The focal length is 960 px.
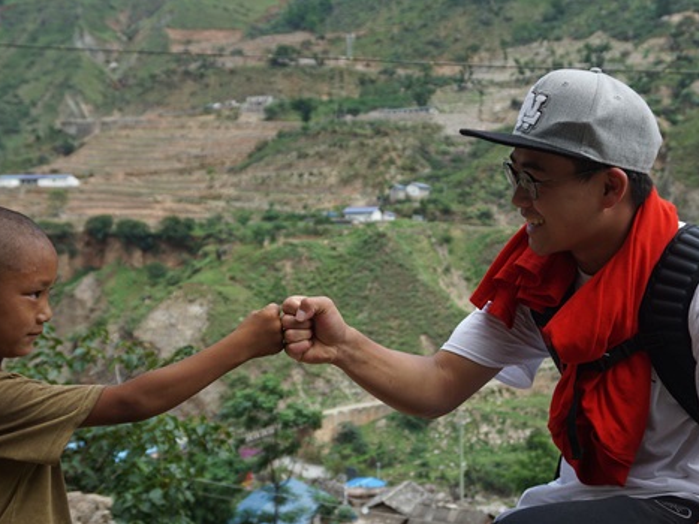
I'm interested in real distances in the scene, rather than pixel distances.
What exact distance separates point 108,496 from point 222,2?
60.9 meters

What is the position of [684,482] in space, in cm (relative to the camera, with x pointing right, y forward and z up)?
(60, 169, -39)

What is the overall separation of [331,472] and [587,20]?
3233 centimetres

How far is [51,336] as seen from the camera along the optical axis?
531cm

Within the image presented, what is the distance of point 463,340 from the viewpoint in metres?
2.13

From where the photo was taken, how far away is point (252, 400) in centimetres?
786

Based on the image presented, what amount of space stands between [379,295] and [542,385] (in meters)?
7.23

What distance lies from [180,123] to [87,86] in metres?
9.48

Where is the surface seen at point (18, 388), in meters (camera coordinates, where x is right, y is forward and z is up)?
(-0.59, 1.73, -0.23)

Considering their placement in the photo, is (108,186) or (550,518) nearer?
(550,518)

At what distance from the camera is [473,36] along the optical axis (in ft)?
153

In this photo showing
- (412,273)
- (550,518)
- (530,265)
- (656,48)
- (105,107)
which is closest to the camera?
(550,518)

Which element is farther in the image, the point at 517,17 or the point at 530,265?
the point at 517,17

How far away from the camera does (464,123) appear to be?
132 ft

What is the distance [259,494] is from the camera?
9.31 metres

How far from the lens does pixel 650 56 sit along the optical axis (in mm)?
40453

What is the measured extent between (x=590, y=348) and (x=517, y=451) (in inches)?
792

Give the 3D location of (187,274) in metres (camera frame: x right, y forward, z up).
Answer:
(-5.83, 34.65, -0.46)

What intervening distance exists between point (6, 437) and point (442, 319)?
28.7m

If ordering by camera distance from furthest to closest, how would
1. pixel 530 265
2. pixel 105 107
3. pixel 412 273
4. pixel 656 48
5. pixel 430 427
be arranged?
pixel 105 107 > pixel 656 48 > pixel 412 273 > pixel 430 427 > pixel 530 265

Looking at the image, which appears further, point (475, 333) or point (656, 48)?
point (656, 48)

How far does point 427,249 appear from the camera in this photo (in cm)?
3367

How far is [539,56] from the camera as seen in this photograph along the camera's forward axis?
4285cm
